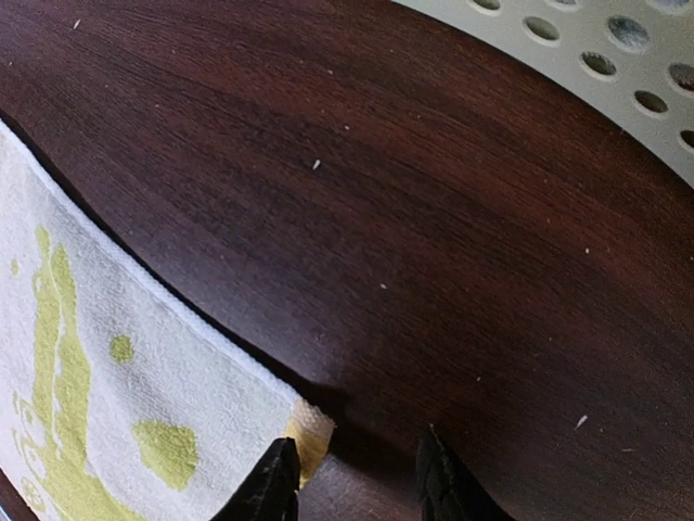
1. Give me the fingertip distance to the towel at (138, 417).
0.082 meters.
